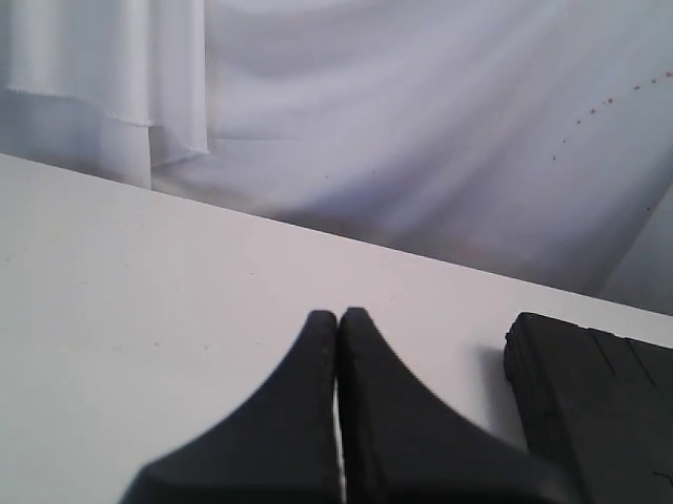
Q: Determine whether the point at column 539, row 166 or the case @ column 594, row 411 is closer to the camera.
A: case @ column 594, row 411
Q: What's the range from the camera to the point at column 109, row 307, in cm? Leave out the unit.
A: 49.5
Q: Please determine whether the point at column 648, row 452 is closer to the camera than the point at column 554, row 186. Reply YES or NO.
A: YES
Q: Which is the more distant of the point at column 421, row 155 and the point at column 592, row 393?
A: point at column 421, row 155
